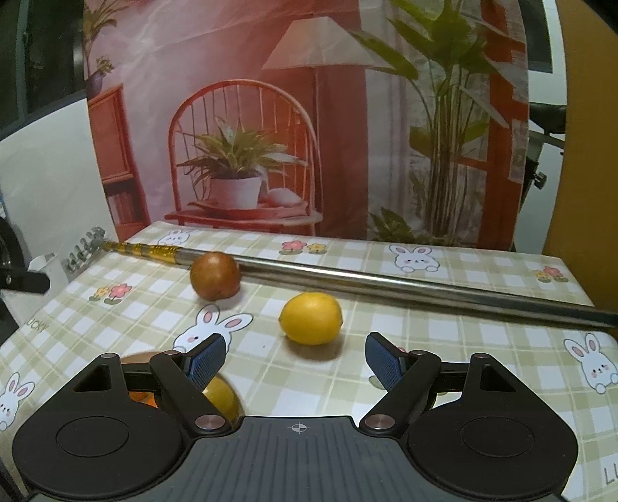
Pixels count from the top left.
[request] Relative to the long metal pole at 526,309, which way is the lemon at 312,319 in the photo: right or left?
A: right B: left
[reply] B
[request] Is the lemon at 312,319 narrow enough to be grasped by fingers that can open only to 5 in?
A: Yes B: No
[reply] A
